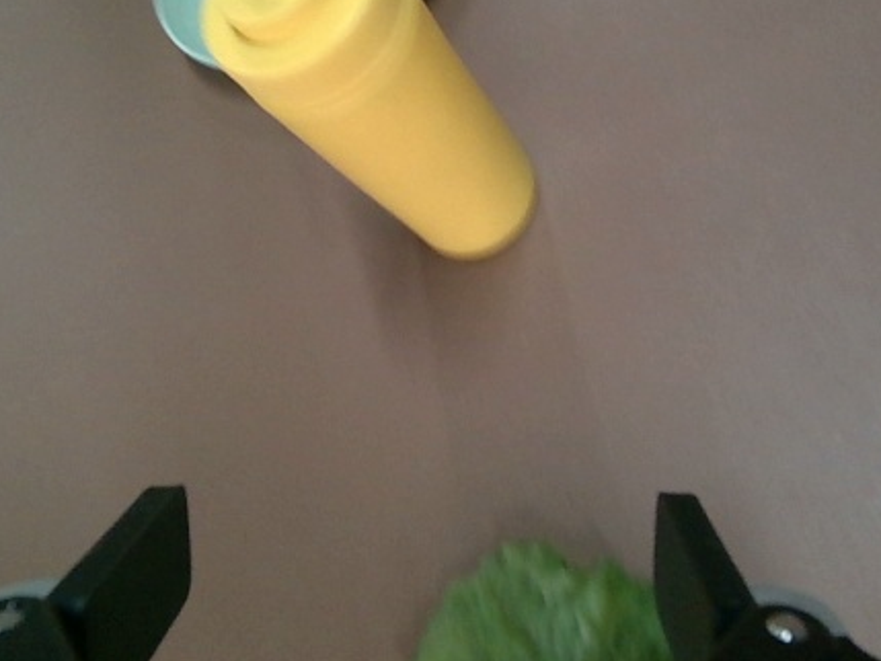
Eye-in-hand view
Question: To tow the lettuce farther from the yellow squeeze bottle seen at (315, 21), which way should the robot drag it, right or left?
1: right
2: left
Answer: 1

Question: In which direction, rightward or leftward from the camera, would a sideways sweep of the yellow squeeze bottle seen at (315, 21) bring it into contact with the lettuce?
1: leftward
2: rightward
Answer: 2

